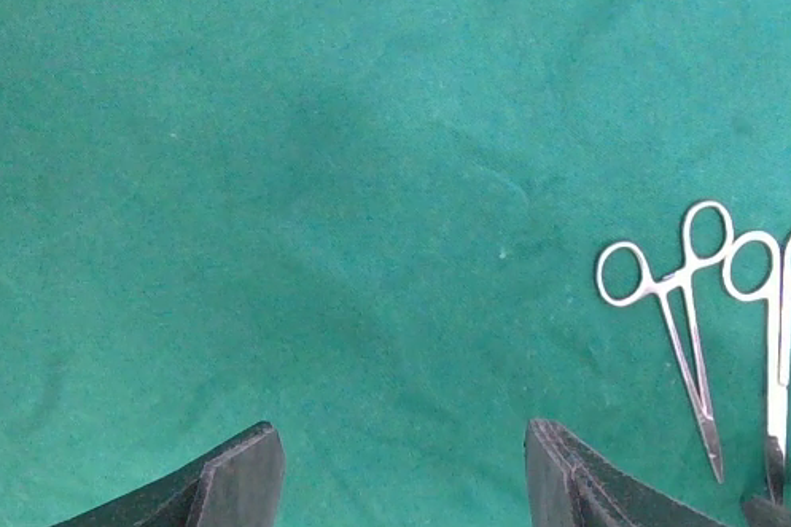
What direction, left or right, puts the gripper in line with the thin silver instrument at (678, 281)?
I'm going with right.
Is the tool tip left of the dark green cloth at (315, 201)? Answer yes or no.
No.
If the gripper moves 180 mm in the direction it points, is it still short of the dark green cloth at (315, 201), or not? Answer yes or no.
No.
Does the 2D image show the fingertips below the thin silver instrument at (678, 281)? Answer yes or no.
Yes.
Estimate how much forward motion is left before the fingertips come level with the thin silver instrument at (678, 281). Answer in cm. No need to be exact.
Still 10 cm.
